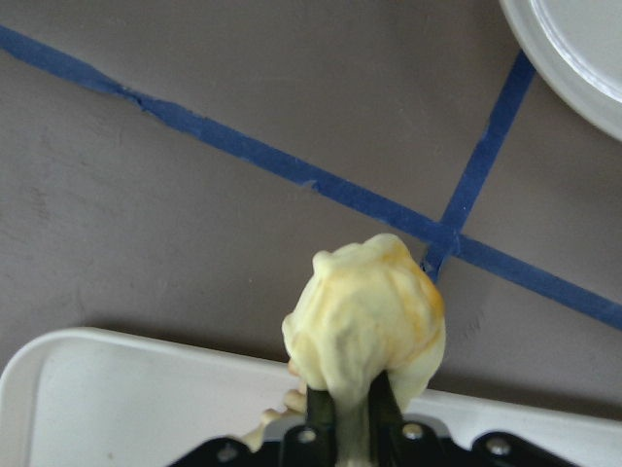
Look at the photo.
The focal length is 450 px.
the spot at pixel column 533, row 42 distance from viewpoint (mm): 167
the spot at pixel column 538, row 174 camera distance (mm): 189
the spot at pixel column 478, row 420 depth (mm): 196
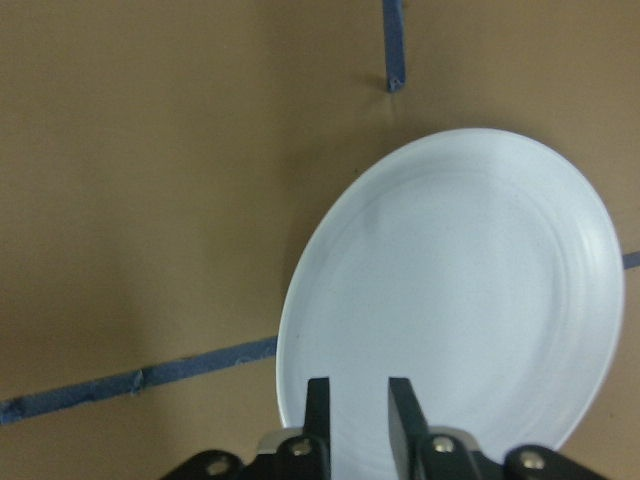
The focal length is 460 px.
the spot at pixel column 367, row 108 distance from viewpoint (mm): 220
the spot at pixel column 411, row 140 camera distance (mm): 231
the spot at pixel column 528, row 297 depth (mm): 273
